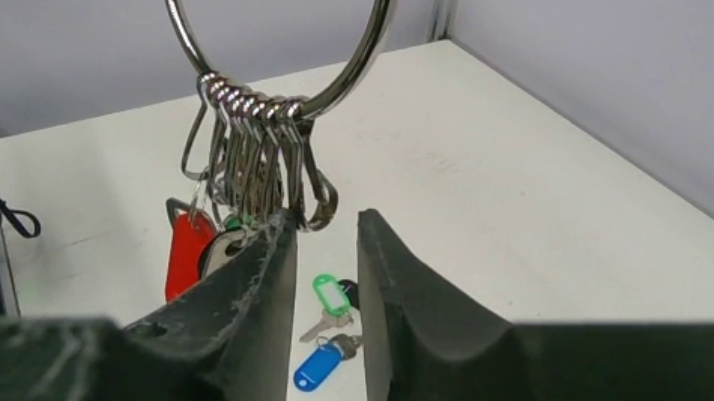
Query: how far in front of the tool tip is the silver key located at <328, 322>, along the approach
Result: 13.2 centimeters
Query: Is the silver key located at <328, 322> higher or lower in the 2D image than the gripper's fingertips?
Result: lower
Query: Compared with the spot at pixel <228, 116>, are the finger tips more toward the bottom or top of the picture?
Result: bottom
